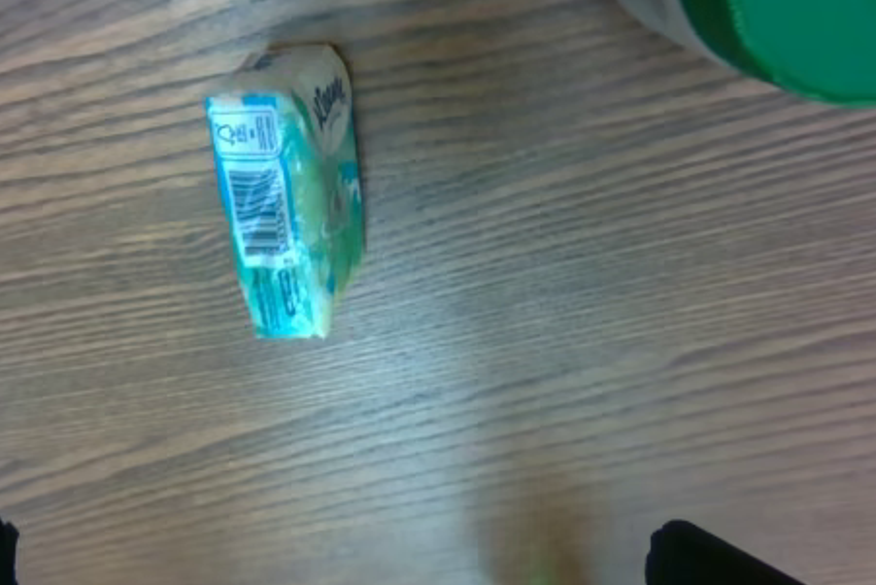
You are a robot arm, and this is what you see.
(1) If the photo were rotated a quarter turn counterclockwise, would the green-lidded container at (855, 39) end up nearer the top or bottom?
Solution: top
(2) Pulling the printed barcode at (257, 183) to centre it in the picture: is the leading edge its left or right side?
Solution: right
